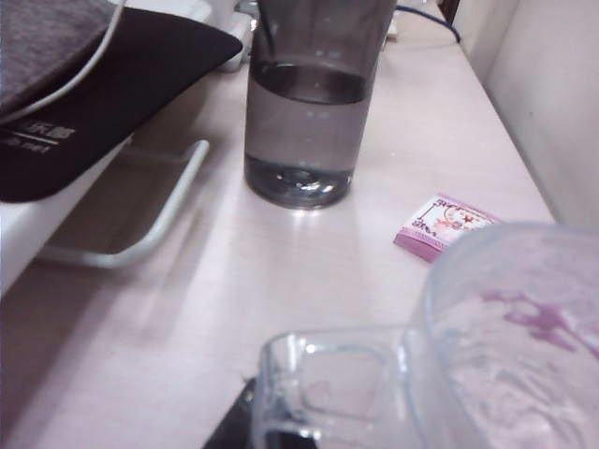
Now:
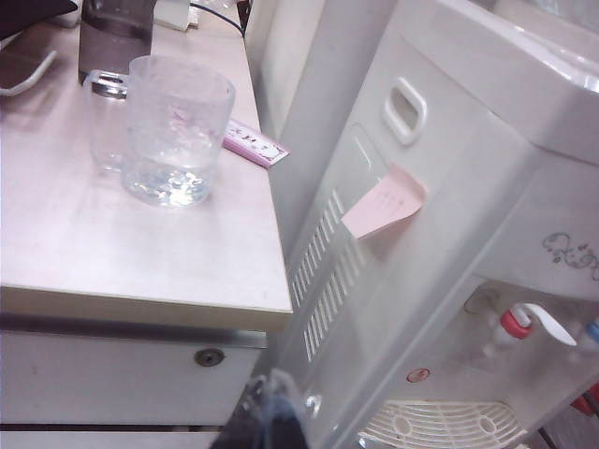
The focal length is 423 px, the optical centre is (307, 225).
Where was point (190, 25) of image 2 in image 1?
[387, 38]
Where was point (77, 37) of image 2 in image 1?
[243, 89]
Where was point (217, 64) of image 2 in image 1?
[440, 97]
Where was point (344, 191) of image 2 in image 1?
out of view
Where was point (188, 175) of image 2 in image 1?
out of view
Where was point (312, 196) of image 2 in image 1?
out of view
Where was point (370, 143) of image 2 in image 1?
out of view
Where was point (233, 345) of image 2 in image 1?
out of view
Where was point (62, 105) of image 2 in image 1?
[216, 244]
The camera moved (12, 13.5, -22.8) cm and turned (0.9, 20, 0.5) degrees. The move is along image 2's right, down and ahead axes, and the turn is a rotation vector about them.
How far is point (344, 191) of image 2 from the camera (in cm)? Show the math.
Match in image 1: out of view, so can't triangulate
Estimated depth ≈ 50.9 cm
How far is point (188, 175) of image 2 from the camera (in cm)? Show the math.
Match in image 1: out of view, so can't triangulate
Estimated depth ≈ 34.6 cm
